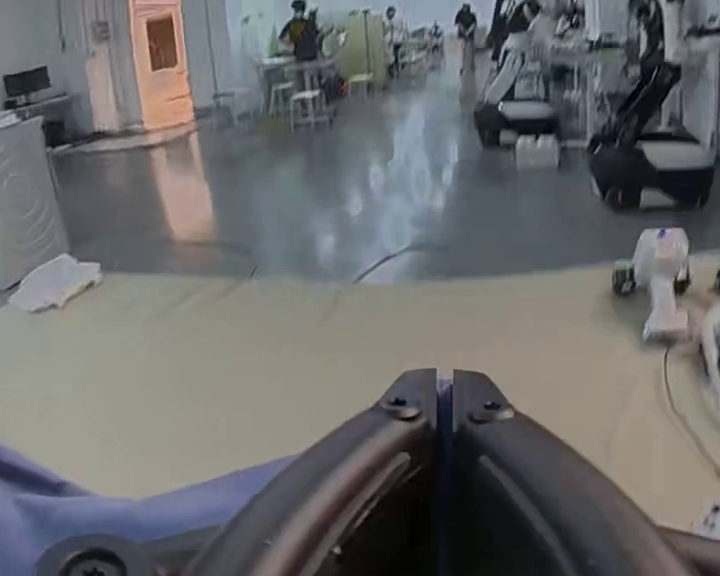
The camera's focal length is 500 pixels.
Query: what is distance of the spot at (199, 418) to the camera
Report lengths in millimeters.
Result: 800 mm.
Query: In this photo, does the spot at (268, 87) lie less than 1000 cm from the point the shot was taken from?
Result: Yep.
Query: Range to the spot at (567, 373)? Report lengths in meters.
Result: 0.766 m.
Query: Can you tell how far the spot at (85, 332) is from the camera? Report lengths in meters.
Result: 1.070 m.
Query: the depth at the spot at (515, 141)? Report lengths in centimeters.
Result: 359.6 cm.
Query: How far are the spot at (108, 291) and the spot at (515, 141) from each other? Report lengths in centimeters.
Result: 322.4 cm.
